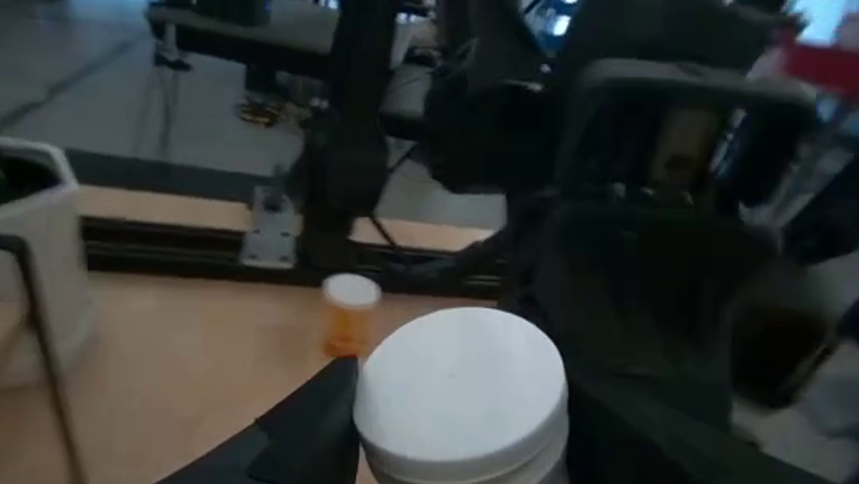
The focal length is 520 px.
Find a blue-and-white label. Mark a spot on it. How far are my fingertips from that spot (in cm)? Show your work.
Where the fingertips would meet: at (459, 383), depth ≈ 11.0 cm
Blue-and-white label: at (457, 419), depth ≈ 8.1 cm
Ahead = object depth - fingertip depth = 8.1 - 11.0 = -2.9 cm
Right of the fingertips ≈ -0.3 cm
Down from the fingertips ≈ 0.1 cm
Total distance = √(ahead² + right² + down²) = √((-2.9)² + (-0.3)² + 0.1²) = 2.9 cm
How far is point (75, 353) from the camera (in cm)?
39.0
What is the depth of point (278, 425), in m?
0.074
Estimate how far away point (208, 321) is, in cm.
46.3
